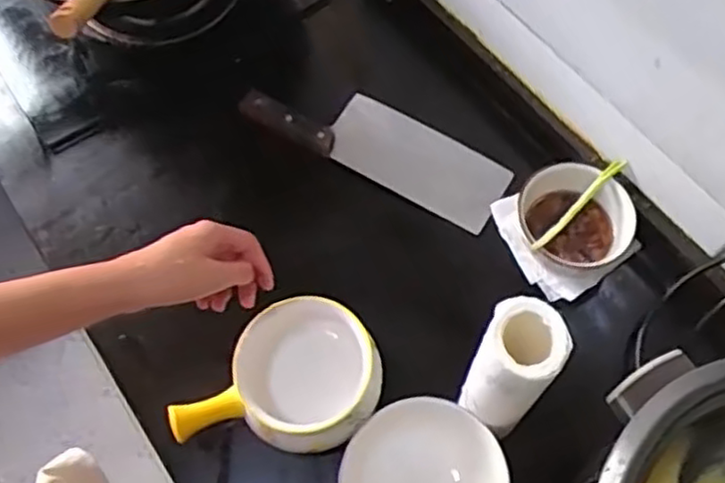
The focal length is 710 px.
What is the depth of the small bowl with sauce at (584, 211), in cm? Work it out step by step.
Edges: (518, 218), (636, 218)
Actual size ≈ 12.3 cm
Size in the image = 636 − 518 = 118 px
Depth = focal length × actual size / size in the image = 710 × 12.3 / 118 = 74.0 cm
